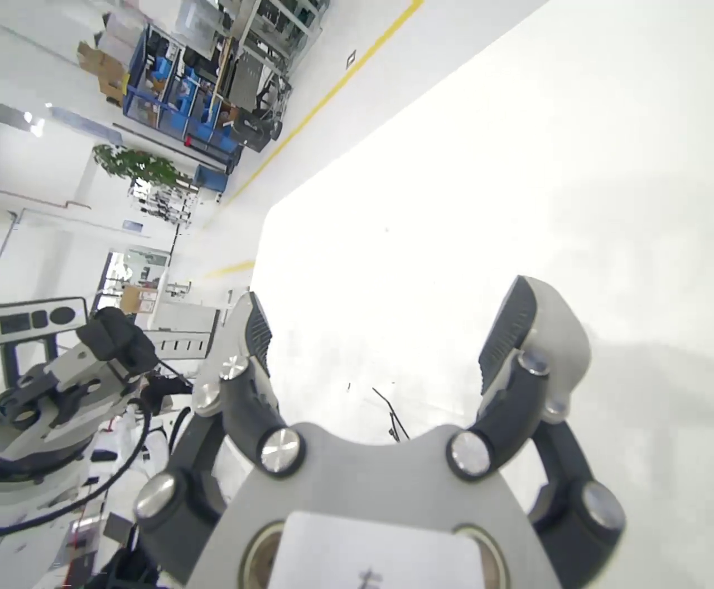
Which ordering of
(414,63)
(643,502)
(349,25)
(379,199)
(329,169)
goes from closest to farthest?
(643,502) → (379,199) → (329,169) → (414,63) → (349,25)

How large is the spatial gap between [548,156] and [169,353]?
3.929 m

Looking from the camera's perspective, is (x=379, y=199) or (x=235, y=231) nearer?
(x=379, y=199)

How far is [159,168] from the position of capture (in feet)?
15.341

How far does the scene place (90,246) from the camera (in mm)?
4808

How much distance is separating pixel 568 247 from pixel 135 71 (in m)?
5.906

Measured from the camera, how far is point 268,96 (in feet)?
11.725

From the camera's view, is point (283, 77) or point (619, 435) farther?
point (283, 77)

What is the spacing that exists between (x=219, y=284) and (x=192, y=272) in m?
2.375

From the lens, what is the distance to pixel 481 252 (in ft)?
0.730

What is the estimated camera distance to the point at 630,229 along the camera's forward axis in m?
0.155

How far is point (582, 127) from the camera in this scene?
186mm

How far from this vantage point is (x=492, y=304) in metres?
0.205

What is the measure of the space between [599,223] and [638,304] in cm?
5.6

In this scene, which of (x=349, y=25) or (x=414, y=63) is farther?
(x=349, y=25)

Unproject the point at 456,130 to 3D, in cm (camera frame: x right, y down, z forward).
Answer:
(8.6, -16.1, 27.6)

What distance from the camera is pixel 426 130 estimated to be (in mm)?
310

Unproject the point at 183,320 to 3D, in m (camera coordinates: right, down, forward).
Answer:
(-2.352, 0.543, 2.990)

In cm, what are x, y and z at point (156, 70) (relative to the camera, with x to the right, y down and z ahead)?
(-340.9, -314.4, 381.1)

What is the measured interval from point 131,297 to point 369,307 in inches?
122.28

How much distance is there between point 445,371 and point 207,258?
5623 millimetres

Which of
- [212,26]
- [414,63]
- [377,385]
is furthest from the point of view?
[212,26]

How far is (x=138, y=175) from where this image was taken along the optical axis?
459.5 centimetres
